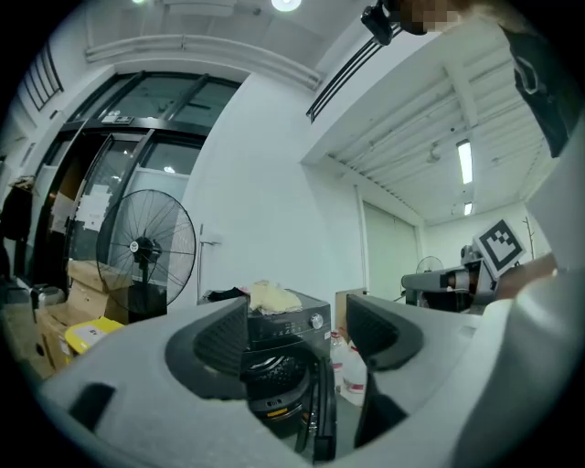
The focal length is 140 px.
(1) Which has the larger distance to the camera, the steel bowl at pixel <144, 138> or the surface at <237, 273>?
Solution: Not in view
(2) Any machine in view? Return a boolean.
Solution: True
